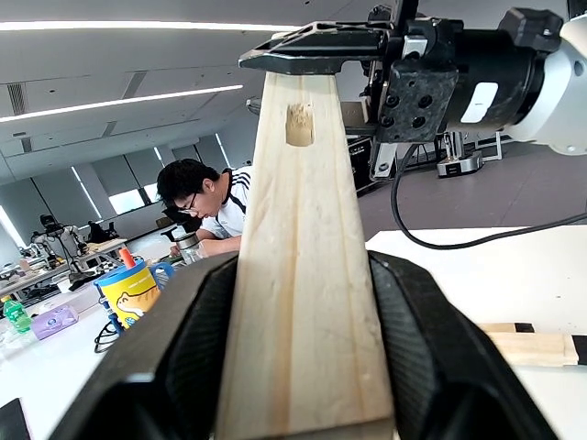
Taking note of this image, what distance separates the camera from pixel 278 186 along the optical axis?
0.101m

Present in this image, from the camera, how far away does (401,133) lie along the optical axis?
0.170 metres

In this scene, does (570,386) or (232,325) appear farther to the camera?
(570,386)

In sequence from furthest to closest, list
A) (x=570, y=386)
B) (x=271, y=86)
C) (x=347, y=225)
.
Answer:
(x=570, y=386) > (x=271, y=86) > (x=347, y=225)

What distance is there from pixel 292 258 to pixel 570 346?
0.382 metres

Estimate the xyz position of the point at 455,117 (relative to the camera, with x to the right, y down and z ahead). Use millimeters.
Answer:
(96, -75, 171)

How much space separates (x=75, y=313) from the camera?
37.64 inches

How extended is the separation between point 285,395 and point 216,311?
2.5 cm

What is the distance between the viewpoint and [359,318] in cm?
7.2

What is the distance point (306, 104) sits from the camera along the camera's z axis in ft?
0.426

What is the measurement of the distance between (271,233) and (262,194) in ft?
0.058

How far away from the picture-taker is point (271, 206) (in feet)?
0.314

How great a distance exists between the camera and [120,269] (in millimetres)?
526

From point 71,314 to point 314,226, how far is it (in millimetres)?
1159

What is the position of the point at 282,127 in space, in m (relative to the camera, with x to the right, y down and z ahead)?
(-0.007, -0.049, 0.121)

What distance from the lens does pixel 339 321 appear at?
0.072m

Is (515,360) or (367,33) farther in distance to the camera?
(515,360)

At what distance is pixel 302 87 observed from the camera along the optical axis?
13.7 centimetres

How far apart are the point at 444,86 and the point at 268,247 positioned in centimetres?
14.1

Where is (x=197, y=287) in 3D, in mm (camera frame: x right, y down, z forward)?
(-24, 11, 66)

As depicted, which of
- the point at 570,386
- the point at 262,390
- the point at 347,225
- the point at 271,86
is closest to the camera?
the point at 262,390

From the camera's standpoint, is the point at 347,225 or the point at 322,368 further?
the point at 347,225
